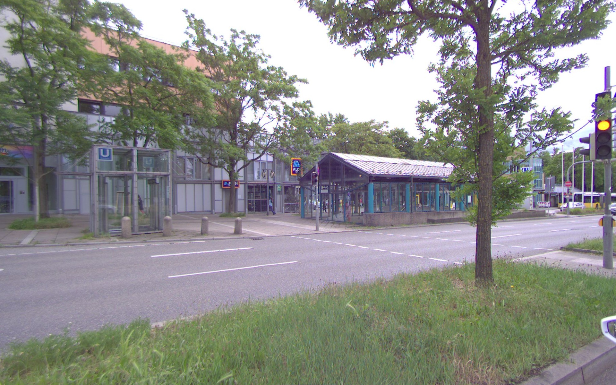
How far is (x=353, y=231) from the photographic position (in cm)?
1523

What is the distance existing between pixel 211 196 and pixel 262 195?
5.23m

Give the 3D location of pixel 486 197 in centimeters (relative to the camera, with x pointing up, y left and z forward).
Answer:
(-3, -240, 430)

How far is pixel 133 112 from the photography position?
15062mm

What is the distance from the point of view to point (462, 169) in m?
4.80

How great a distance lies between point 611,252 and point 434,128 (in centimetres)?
695

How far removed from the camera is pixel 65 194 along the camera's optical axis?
23044mm

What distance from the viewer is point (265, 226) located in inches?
649

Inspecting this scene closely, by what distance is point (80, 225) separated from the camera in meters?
15.2

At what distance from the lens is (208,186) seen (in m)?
29.3

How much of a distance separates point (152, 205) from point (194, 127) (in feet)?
37.9

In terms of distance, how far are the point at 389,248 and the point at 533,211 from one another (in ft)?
90.9

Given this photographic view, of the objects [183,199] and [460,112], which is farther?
[183,199]

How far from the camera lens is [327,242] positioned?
36.1ft

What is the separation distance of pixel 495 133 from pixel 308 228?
1221 cm

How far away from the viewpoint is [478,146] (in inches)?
168

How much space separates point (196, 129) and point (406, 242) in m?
23.6

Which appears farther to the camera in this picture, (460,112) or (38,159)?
(38,159)

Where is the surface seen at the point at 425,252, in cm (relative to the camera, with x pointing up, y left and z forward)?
(-153, -319, 872)

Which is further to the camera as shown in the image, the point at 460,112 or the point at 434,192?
the point at 434,192

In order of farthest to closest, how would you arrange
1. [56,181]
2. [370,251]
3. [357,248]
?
[56,181]
[357,248]
[370,251]

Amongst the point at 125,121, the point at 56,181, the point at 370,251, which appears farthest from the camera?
the point at 56,181

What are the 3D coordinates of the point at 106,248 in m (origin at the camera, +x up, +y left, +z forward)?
(-1.60, 6.32, 9.81)
